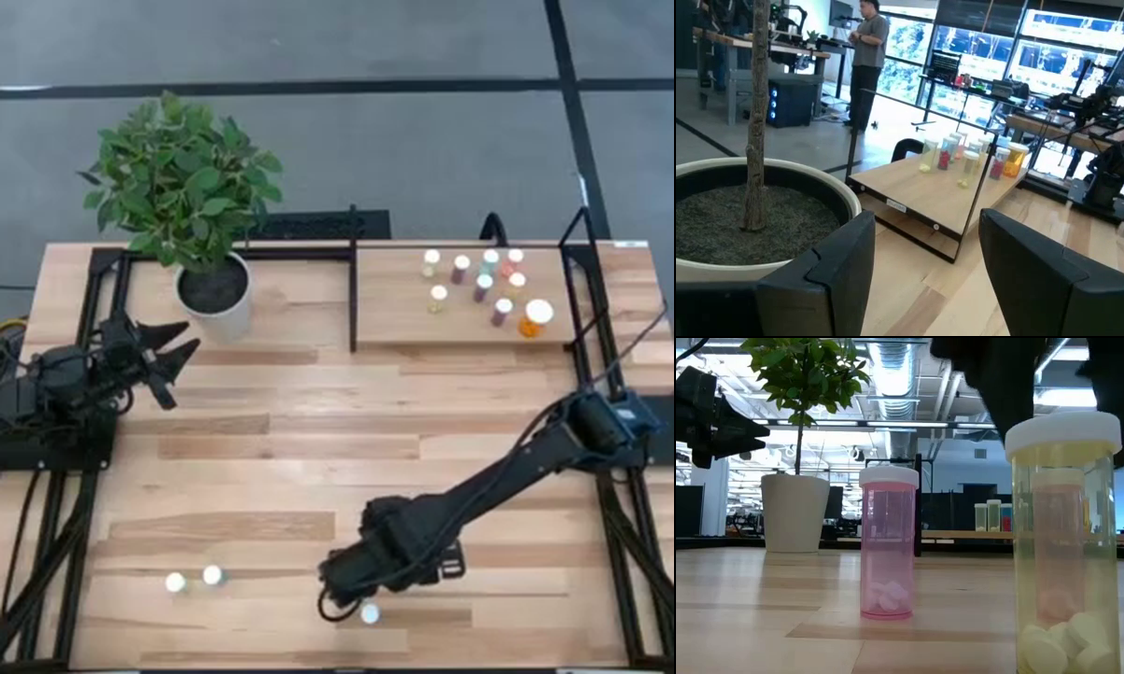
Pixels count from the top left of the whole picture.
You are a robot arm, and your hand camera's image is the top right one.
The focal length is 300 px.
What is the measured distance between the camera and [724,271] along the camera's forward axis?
132 millimetres

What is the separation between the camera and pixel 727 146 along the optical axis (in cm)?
253.9

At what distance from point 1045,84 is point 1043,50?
1.375 feet

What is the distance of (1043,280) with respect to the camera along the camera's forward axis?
6.6cm

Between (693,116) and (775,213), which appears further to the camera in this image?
(693,116)

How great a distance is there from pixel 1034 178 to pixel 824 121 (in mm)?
3268

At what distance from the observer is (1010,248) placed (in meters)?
0.081

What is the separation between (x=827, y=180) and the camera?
0.752 feet

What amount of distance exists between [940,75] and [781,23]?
2.051 m

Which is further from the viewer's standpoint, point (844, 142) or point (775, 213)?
point (844, 142)

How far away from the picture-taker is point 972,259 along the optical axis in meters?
0.410

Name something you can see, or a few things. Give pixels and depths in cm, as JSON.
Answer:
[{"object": "round white plant pot", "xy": [729, 219], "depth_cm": 18.8}]

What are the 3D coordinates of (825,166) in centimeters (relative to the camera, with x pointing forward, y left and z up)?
(253.6, 62.2, 1.1)

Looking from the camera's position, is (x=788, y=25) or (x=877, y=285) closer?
(x=877, y=285)

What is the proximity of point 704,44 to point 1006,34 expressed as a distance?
3563 millimetres

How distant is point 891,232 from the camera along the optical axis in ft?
1.417

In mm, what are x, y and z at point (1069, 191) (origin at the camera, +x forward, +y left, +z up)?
(735, -414, -58)

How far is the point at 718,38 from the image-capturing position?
2918 millimetres
